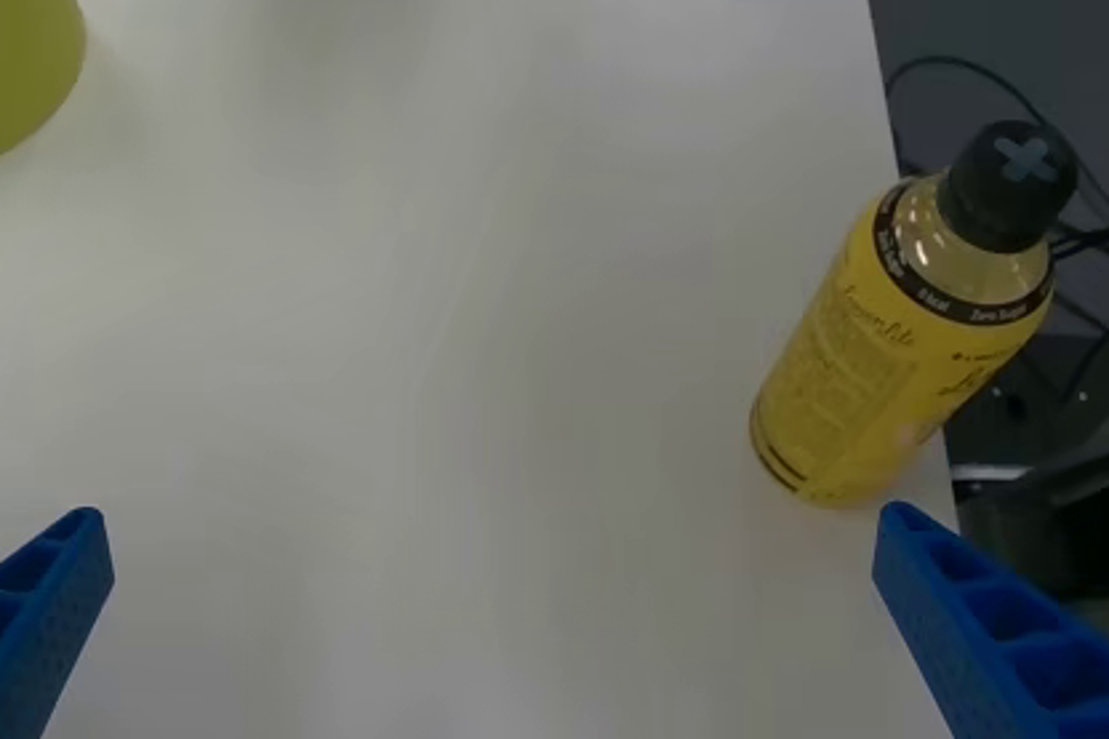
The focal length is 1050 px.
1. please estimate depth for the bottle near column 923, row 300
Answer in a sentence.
Its depth is about 307 mm.
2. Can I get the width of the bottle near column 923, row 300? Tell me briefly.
Just about 60 mm.
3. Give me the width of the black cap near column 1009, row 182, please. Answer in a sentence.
That'd be about 29 mm.
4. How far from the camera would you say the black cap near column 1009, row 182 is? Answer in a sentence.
The camera is 278 mm from the black cap near column 1009, row 182.
